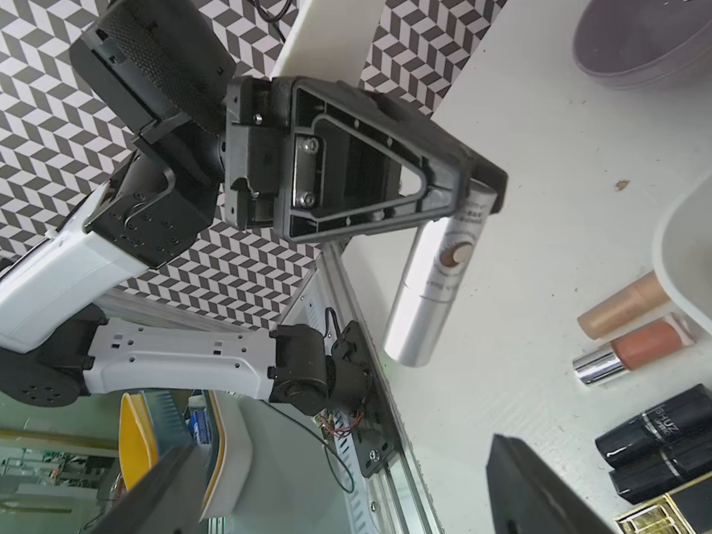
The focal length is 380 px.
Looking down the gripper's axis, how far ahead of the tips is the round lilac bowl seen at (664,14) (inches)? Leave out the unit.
12.2
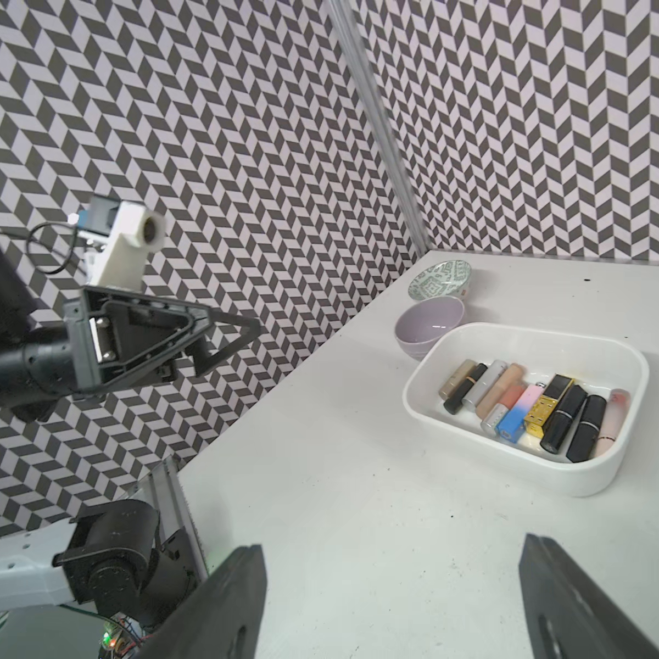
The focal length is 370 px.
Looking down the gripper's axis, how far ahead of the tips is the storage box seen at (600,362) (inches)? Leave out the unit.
11.1
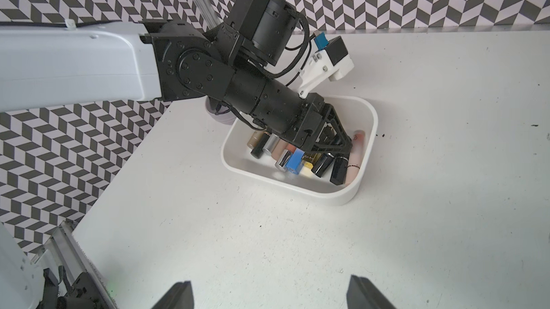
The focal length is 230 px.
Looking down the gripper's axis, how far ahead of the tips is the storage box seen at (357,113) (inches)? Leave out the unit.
11.0
